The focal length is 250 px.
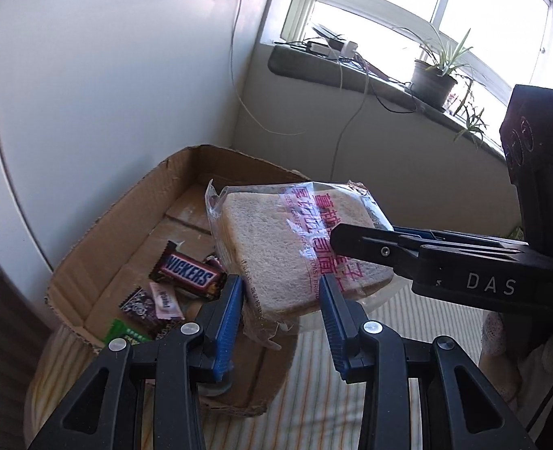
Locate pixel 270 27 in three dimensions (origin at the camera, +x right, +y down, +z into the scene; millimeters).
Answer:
(-19, -554, 542)

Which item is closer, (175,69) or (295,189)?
(295,189)

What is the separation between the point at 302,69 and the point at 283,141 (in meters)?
0.21

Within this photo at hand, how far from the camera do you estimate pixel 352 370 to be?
0.06 meters

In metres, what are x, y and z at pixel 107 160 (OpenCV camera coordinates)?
(-0.167, -0.062, 0.200)

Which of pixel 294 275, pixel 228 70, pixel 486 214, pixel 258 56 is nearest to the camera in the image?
pixel 294 275

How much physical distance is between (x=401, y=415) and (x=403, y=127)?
2.297 feet

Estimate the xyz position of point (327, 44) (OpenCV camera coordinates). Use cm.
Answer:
(14.6, -51.9, 57.0)

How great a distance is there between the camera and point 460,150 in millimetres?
583

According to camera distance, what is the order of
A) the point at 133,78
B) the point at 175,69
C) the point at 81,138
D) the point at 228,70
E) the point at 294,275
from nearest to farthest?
the point at 294,275
the point at 81,138
the point at 133,78
the point at 175,69
the point at 228,70

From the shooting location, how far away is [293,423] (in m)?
0.15

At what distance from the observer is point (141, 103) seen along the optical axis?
22.0cm

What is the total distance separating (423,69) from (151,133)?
69.5cm

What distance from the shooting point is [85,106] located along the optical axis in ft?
0.46

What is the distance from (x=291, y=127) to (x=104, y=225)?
569mm

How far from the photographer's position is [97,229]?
16.6cm

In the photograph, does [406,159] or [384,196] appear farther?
[384,196]

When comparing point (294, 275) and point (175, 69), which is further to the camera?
point (175, 69)

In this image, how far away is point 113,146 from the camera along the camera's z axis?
0.662ft

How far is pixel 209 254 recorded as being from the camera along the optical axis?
9.92 inches

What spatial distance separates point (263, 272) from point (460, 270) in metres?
0.09

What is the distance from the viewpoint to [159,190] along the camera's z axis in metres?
0.25

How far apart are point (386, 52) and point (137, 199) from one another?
143.0 centimetres
